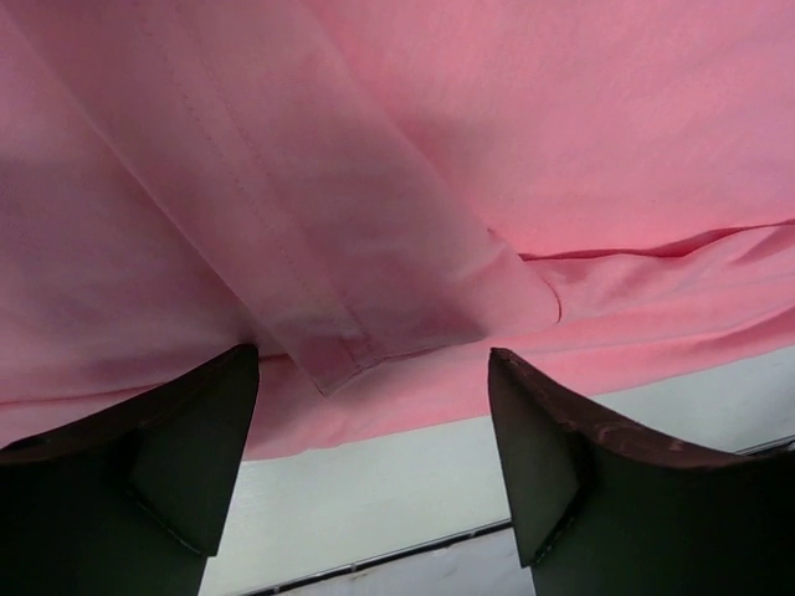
Where is the pink cloth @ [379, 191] left-right relative to the gripper fingers, and how far? Give it in centimetres.
0.3 to the right
Given the gripper's current pointing direction, how far ahead of the fingertips is the pink cloth? Give it in centimetres. Digits only.
1.7
